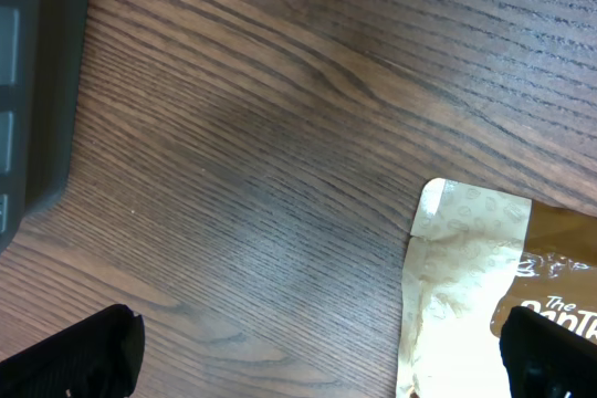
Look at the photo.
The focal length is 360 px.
how far from the snack bag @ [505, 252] are the gripper tips right now
Reply in plain English. Answer: The snack bag is 4.2 inches away.
